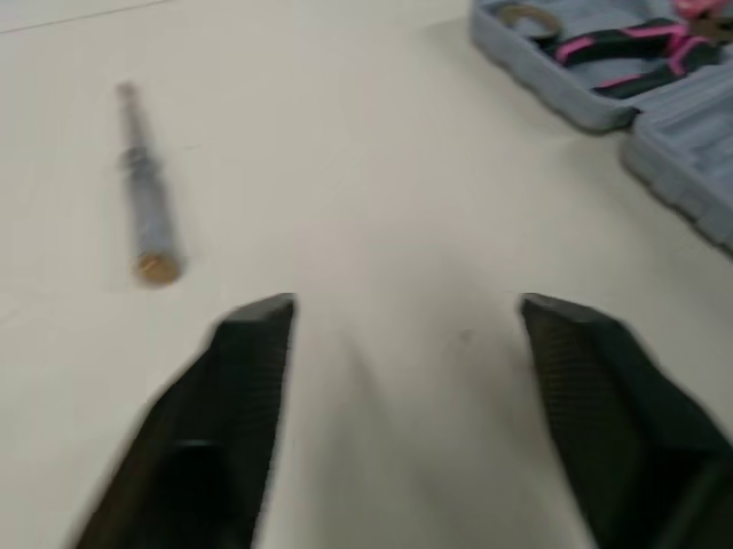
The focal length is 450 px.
camera-to-surface at <395, 374> distance (centimeters) ... 15.2
closest between the surface at <202, 263> and the surface at <164, 129> ... surface at <202, 263>
depth order the surface at <455, 335> vs the surface at <600, 41> - farther ... surface at <600, 41>
